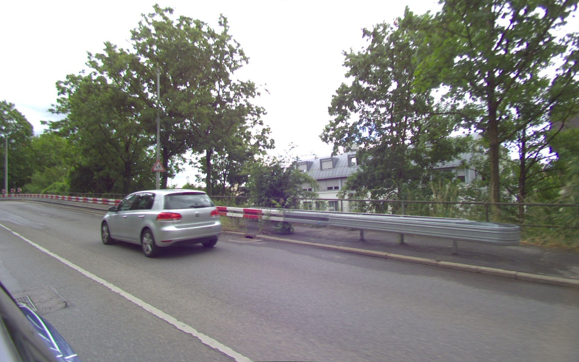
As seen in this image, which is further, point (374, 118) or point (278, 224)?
point (374, 118)

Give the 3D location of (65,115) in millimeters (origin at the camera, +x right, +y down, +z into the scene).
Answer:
(-22044, -6239, 30190)

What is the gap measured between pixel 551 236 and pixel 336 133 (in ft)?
49.6

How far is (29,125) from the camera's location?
51938 millimetres

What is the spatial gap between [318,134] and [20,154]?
5747cm

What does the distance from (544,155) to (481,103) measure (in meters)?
6.60

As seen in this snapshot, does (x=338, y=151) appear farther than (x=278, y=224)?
Yes

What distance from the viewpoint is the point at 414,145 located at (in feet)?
64.2

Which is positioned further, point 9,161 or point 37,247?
point 9,161

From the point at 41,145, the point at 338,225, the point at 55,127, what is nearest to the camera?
the point at 338,225

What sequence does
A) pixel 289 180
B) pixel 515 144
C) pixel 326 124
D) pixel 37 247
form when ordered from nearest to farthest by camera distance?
pixel 37 247 → pixel 289 180 → pixel 515 144 → pixel 326 124

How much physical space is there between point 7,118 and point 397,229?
6835 cm

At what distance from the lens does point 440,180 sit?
1881cm

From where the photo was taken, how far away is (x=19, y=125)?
4972 centimetres

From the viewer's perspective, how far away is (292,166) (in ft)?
38.2

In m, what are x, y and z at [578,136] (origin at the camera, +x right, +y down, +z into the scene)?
(12.39, -1.80, 12.71)

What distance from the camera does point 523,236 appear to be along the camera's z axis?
17.3 ft

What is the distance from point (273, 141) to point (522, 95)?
21.2 meters

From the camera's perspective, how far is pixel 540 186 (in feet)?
52.5

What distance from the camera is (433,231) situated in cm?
620

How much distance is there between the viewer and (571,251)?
602cm

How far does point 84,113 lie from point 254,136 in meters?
14.7

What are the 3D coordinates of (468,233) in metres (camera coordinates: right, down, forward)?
(3.48, 0.98, 5.69)
